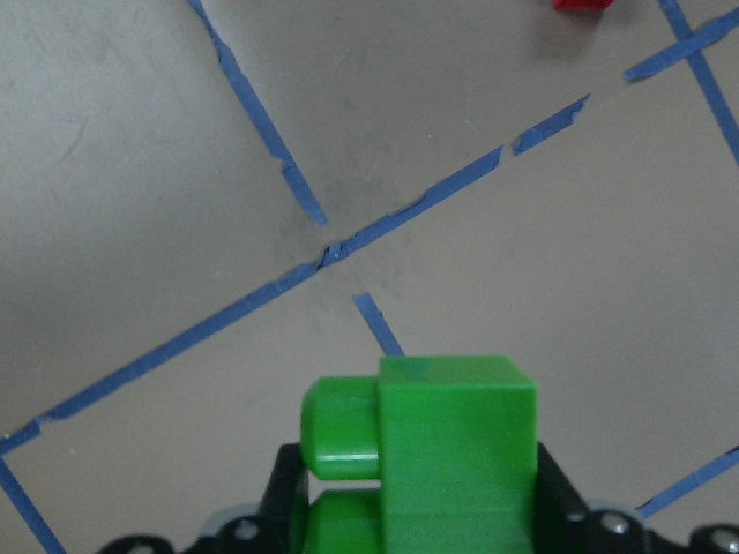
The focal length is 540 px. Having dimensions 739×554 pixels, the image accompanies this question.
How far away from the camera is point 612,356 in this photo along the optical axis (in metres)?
0.33

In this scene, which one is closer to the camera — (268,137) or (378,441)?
(378,441)

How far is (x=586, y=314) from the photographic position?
1.064 ft

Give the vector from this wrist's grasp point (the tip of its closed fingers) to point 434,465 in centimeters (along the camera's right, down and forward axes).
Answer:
(0.3, -1.3, -3.3)

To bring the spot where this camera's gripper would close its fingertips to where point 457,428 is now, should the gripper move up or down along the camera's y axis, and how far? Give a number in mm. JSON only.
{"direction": "up", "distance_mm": 22}

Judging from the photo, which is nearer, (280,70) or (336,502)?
(336,502)

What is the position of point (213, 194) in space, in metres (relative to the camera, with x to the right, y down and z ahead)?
(-0.092, -0.048, 0.311)

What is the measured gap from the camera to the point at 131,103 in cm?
30.5

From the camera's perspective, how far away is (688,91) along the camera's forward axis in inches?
12.38

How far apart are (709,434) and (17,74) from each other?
464mm

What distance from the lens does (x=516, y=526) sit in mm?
129

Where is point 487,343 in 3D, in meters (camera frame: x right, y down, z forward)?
(0.070, 0.040, 0.324)

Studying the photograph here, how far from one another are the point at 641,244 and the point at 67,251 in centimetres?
33.8

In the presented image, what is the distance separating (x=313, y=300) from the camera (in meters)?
0.32

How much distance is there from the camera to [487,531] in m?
0.13

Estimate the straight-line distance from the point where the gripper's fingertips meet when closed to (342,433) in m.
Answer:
0.04

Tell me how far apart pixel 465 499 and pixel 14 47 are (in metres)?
0.34

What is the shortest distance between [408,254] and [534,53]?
0.447ft

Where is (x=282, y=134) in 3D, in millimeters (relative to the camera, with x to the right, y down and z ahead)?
(-52, -82, 309)

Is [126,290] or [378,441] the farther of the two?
[126,290]

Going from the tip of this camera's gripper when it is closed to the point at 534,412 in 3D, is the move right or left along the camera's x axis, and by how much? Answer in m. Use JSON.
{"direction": "right", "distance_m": 0.026}

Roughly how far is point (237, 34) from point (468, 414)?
265mm

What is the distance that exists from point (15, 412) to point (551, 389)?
12.67 inches

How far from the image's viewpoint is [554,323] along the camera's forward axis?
0.32 meters

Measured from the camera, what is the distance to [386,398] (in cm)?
12.7
